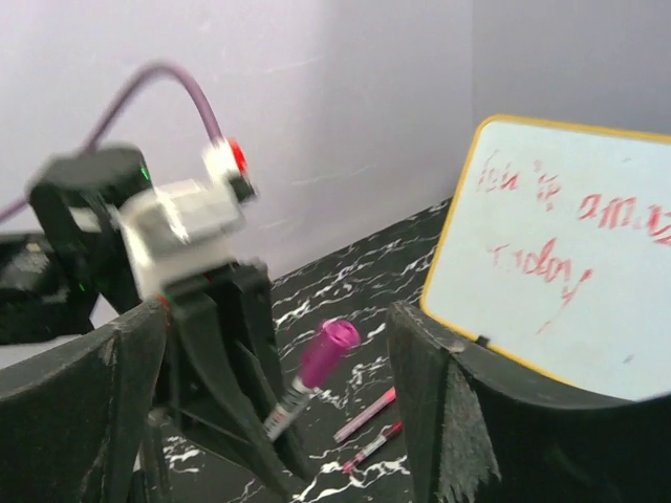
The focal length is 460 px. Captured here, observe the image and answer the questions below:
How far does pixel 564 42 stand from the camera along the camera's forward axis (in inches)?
25.40

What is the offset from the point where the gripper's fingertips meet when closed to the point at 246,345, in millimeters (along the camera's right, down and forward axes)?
(-31, 35, 111)

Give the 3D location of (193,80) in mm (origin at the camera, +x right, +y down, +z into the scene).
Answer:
(-197, -238, 617)

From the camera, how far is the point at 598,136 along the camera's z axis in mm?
513

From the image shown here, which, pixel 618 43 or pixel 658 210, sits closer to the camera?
pixel 658 210

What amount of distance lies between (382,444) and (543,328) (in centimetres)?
22.9

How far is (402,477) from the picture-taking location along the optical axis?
19.63 inches

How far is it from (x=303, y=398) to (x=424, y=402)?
0.400 ft

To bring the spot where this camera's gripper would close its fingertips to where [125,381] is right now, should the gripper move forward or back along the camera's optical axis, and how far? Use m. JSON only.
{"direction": "back", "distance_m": 0.040}

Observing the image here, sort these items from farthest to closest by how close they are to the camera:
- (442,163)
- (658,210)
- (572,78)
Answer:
1. (442,163)
2. (572,78)
3. (658,210)

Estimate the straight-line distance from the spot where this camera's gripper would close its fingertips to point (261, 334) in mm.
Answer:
121

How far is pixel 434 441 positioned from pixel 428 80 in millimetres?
768

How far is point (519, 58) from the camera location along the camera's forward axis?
0.722 meters

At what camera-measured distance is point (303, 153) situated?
74.6 cm

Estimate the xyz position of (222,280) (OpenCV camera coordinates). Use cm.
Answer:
(-6.3, 1.6, 25.0)

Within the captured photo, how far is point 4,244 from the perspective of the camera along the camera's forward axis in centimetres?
30.6

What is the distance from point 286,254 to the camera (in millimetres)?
827

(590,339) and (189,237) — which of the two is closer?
(189,237)

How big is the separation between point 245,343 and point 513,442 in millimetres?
208

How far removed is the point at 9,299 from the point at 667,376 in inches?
22.64

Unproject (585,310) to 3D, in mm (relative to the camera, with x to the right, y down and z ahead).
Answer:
(271, 65, 514)

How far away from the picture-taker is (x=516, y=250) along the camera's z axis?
0.564 meters

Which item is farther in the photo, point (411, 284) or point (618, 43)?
point (411, 284)

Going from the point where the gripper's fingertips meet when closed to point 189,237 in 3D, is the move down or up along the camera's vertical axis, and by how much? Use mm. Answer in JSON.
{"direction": "up", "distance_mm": 26}

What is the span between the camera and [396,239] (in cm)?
81.8

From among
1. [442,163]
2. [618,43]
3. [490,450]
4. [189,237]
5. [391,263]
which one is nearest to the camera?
[490,450]

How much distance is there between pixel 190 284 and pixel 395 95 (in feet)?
2.043
